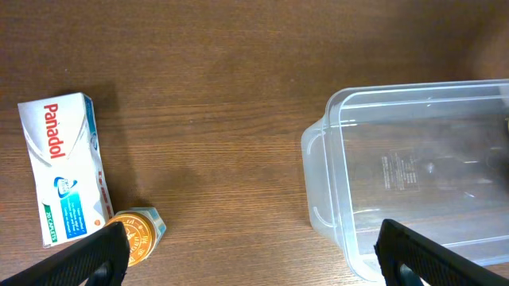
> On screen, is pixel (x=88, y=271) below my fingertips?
yes
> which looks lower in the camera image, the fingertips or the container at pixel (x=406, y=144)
the fingertips
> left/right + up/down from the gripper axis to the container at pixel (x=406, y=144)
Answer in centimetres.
right by 17.3 cm, then down by 5.8 cm
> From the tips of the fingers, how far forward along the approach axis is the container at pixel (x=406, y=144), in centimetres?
around 19.4 cm
